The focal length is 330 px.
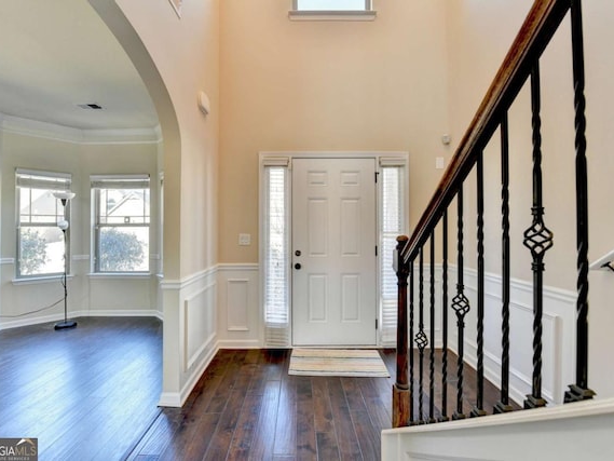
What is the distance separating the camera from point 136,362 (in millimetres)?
3244

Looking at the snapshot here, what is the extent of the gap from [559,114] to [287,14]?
2.89 m

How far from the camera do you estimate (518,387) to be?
2376mm

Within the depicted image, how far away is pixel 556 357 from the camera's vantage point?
203 cm

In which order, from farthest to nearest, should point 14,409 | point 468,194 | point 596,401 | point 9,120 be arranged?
point 9,120
point 468,194
point 14,409
point 596,401

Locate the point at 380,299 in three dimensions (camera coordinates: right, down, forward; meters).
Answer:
(0.79, 0.74, 3.56)

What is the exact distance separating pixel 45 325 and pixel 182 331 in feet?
10.6

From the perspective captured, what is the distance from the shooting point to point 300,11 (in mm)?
3577

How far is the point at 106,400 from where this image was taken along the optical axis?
2.51 meters

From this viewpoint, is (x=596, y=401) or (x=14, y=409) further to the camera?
(x=14, y=409)

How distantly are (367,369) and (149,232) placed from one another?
365cm

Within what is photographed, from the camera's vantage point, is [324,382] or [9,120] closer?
[324,382]

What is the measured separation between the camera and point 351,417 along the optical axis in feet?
7.46

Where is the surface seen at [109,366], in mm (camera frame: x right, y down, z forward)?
(-1831, 1264, 3131)

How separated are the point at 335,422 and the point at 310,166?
2.41 m

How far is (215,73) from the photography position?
3.45 metres

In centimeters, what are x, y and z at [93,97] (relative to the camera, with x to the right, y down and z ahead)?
(-242, -150, 382)

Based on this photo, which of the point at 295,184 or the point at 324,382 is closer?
the point at 324,382

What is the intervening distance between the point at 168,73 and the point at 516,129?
2.53 metres

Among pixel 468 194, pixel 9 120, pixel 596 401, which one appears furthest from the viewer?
pixel 9 120

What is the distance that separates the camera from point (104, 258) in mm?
5013

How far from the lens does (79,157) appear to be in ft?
16.1

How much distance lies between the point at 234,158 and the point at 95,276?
10.1 feet
